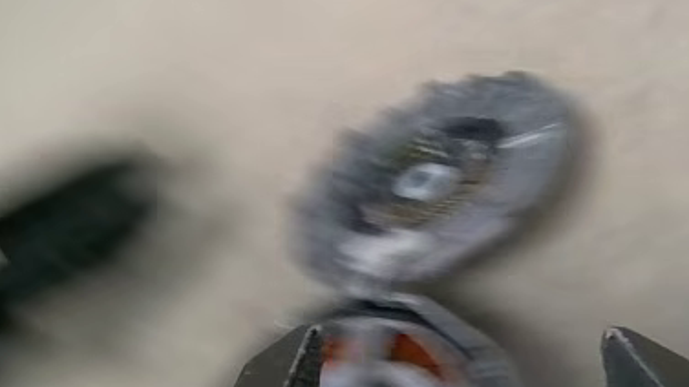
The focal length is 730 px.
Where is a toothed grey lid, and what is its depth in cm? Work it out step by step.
Position in the image: (417, 192)
Opposite edges: (306, 265), (561, 95)
Apparent size = sqrt((561 - 306)^2 + (265 - 95)^2) = 306 px
Physical size ≈ 8.4 cm
Depth = focal length * physical size / apparent size = 730 * 8.4 / 306 = 20.0 cm
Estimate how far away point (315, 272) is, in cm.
20.0
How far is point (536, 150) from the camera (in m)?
0.185
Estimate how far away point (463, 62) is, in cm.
22.7
